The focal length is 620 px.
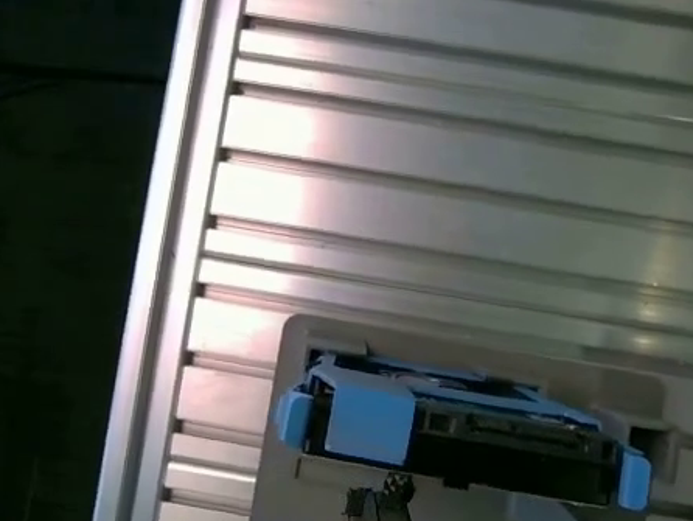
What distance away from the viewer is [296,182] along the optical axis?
35.7 cm

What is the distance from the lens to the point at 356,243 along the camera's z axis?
0.355 meters

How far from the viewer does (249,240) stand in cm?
35.6

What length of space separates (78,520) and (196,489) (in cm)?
94.8

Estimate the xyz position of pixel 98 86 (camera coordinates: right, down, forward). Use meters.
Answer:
(-0.472, -0.331, 1.169)

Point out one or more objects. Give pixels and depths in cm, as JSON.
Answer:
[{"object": "disk", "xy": [462, 433], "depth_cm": 19.7}]

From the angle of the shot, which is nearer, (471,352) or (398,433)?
(398,433)

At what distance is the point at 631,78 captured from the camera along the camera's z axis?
1.172 feet

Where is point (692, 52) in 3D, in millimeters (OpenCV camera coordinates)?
(199, -120, 357)

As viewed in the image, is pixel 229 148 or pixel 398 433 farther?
pixel 229 148

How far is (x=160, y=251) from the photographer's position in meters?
0.355

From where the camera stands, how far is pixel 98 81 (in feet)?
3.832

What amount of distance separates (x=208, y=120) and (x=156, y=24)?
0.955 metres

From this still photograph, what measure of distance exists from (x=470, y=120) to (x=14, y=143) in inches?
42.57

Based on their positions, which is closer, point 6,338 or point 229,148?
point 229,148

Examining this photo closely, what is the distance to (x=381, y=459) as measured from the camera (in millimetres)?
191

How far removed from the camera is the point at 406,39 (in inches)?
14.17

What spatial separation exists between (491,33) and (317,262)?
0.166 meters
